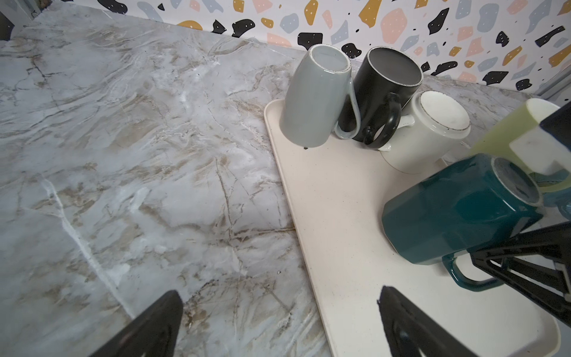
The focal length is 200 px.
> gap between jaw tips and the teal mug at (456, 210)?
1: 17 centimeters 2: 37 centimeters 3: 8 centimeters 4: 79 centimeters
1
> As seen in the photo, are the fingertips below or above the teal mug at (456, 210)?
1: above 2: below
2
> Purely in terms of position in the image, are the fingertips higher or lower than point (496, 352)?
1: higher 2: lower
1
